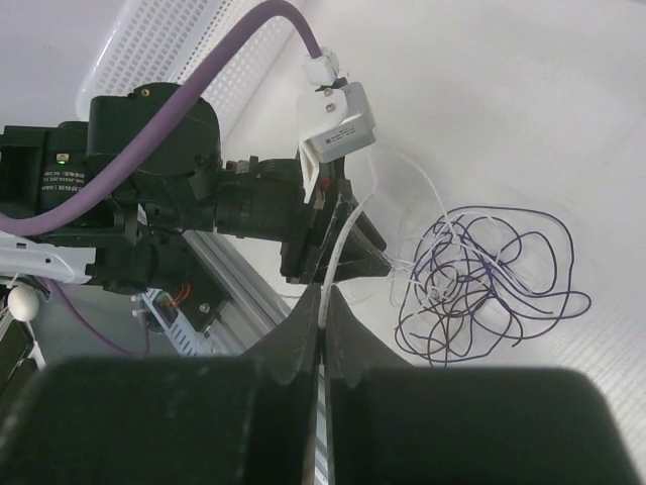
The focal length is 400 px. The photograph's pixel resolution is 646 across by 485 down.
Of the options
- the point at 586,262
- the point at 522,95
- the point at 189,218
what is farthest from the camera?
the point at 522,95

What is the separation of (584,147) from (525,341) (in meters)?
0.193

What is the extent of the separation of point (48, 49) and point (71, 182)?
19.77 inches

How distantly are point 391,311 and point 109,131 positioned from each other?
31.4 centimetres

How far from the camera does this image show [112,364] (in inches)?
1.39

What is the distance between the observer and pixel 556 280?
36.7 cm

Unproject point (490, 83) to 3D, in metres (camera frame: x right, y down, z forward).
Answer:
(0.176, -0.169, 0.431)

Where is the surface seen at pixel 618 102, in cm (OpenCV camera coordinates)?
(27.3, -12.8, 37.4)

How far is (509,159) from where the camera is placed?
407 mm

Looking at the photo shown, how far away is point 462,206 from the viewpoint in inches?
16.46

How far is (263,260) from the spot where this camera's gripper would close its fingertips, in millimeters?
377

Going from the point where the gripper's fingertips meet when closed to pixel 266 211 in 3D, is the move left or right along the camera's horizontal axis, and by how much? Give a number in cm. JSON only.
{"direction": "left", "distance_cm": 4.1}

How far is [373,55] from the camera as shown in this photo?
50.5 centimetres

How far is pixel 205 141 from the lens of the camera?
0.755 feet

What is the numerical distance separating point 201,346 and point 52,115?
46.0 cm

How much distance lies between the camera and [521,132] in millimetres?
407

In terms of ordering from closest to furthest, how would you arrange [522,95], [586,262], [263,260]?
1. [586,262]
2. [522,95]
3. [263,260]

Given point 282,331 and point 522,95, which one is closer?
point 282,331

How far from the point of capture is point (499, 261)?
0.392 metres

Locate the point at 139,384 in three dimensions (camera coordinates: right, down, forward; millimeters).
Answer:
(-16, 12, 34)

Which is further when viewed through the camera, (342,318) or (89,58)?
(89,58)

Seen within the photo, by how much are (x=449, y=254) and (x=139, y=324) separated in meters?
0.473

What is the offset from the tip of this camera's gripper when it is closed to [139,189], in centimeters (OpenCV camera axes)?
(-11.6, -4.9, 10.0)

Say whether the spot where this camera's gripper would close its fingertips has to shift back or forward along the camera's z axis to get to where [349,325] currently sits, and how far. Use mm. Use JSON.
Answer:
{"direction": "back", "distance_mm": 50}

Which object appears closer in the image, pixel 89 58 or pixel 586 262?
pixel 586 262

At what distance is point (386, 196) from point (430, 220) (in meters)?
0.060

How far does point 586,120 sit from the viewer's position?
0.383 m
